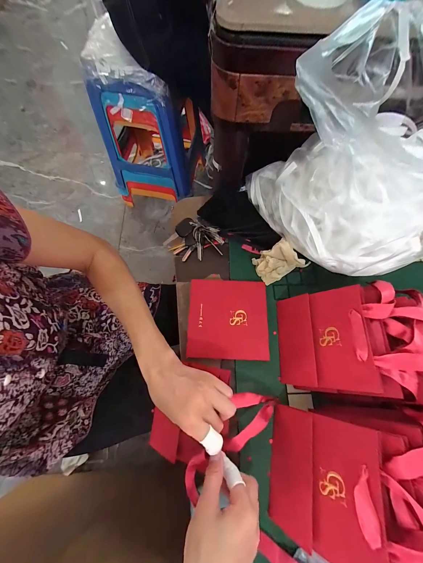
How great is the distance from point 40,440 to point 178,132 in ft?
3.618

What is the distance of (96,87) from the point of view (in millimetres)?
679

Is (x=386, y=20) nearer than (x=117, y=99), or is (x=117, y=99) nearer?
(x=386, y=20)

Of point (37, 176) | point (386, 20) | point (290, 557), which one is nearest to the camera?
point (386, 20)

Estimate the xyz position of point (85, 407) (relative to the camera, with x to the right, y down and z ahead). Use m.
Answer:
(-0.231, 0.231, 0.398)

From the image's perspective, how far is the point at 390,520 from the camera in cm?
22.6

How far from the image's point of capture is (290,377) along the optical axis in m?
0.349

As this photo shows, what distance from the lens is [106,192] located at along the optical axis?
1127mm

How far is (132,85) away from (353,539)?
38.89 inches

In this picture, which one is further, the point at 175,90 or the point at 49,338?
the point at 175,90

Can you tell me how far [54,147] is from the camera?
1.179 meters

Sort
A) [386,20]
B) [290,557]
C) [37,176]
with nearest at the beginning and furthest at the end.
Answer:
[386,20], [290,557], [37,176]

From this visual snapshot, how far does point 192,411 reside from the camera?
0.808 ft

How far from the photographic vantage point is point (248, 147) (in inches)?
16.82

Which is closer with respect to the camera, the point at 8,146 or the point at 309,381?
the point at 309,381

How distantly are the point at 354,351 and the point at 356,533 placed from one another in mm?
186

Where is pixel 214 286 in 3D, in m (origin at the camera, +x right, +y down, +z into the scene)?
(0.006, 0.009, 0.408)

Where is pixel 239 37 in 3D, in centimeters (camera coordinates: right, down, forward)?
(3.6, -31.1, 27.7)

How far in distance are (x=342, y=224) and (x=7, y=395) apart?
1.600 ft

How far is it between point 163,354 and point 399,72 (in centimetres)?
47.8

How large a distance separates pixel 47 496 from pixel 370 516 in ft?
2.668

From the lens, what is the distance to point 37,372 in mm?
315

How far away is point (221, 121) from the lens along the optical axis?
15.15 inches
